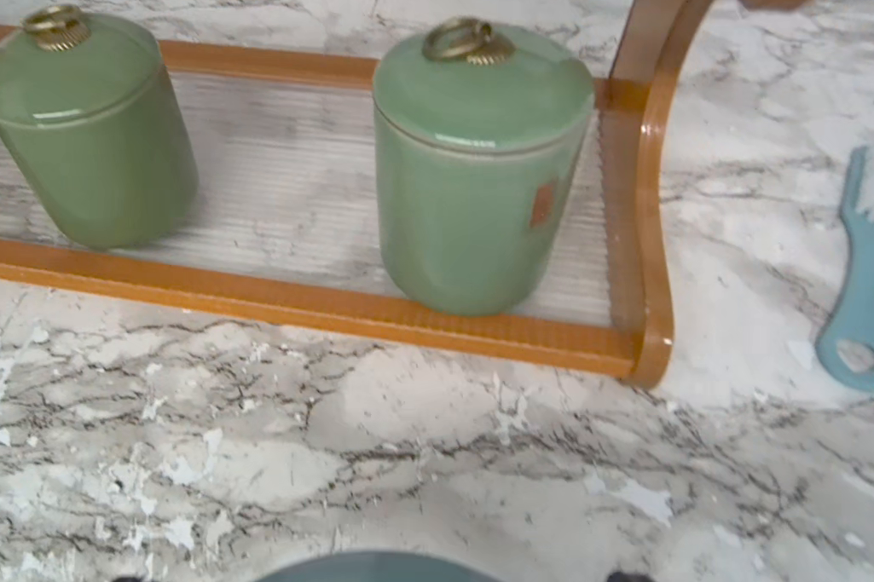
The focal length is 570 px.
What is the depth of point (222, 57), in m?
0.37
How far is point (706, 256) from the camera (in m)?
0.29
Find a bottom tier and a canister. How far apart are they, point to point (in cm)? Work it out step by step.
Bottom tier: at (272, 255), depth ≈ 29.0 cm
Canister: at (73, 81), depth ≈ 22.2 cm
Difference across the image ≈ 8.9 cm
Depth difference = 29.0 - 22.2 = 6.8 cm
Distance = √(difference across the image² + depth difference²) = √(8.9² + 6.8²) = 11.2 cm
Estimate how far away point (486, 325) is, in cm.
23.9
